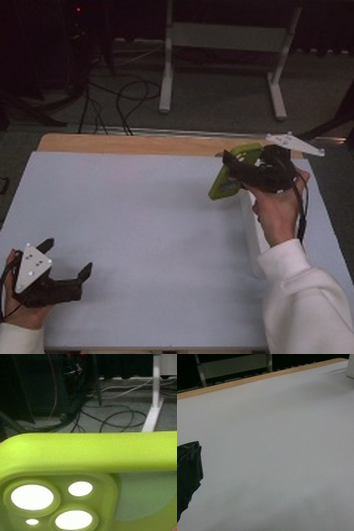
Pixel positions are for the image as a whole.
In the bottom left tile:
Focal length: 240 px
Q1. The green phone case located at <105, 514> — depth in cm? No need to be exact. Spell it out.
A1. eight centimetres

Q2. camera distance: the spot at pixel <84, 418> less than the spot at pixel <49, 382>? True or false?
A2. false

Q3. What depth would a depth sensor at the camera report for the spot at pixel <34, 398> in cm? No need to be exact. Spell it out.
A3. one hundred sixty-five centimetres

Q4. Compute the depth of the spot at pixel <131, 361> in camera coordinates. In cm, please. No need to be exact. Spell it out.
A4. two hundred nine centimetres

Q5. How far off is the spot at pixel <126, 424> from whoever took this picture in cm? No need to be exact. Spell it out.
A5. one hundred sixty-eight centimetres

